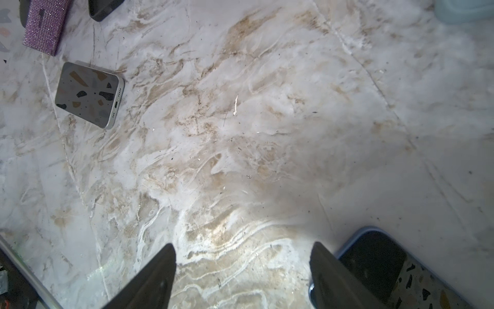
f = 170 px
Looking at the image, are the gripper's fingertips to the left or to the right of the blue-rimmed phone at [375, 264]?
Left.

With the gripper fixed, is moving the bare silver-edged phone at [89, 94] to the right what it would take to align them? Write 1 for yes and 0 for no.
1

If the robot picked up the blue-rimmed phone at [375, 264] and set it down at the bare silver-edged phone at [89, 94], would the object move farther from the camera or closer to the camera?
Farther.

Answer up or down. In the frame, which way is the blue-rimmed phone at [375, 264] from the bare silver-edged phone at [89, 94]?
Down.

